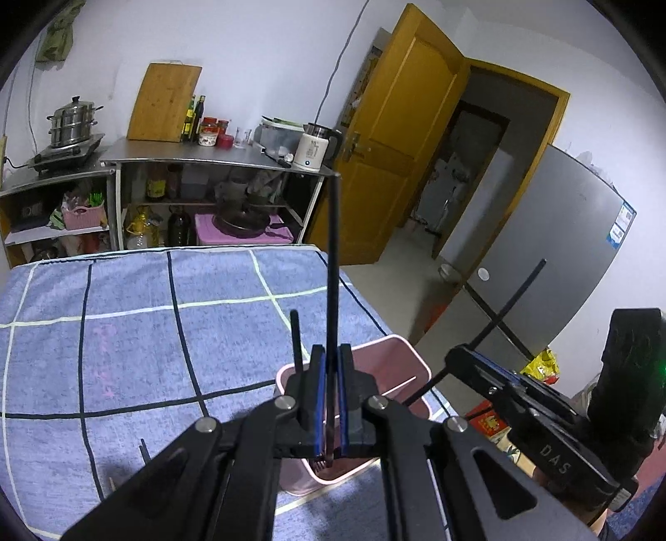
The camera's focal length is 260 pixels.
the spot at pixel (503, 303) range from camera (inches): 36
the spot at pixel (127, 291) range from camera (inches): 12
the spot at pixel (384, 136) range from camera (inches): 53
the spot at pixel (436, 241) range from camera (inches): 142
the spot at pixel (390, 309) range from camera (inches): 71
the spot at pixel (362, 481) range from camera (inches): 9
